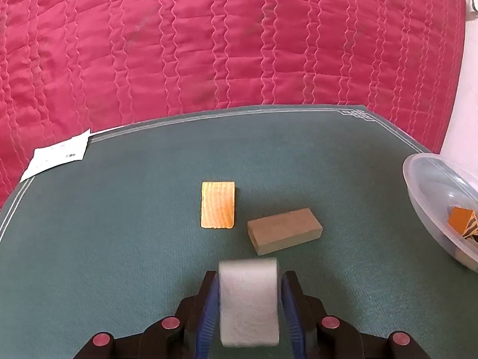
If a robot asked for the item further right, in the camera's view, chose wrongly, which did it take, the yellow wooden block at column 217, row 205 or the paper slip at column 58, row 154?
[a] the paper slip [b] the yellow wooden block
a
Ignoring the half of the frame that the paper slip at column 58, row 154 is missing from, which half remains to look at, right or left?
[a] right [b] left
b
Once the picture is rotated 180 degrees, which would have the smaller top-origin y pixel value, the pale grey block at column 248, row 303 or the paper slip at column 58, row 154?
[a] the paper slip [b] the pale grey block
b
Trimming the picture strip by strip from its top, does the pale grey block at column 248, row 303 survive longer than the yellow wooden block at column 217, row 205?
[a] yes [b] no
a
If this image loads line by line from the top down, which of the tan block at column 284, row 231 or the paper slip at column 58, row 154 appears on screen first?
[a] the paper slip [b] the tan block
a
